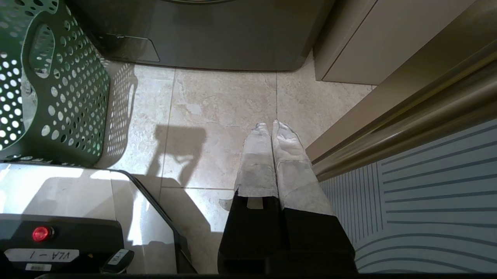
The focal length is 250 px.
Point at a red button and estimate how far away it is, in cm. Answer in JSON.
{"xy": [42, 233], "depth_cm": 43.3}
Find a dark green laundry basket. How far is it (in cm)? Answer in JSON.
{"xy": [54, 90], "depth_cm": 49.5}
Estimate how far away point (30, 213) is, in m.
0.446
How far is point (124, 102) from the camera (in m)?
0.780
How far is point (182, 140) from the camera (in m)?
0.763
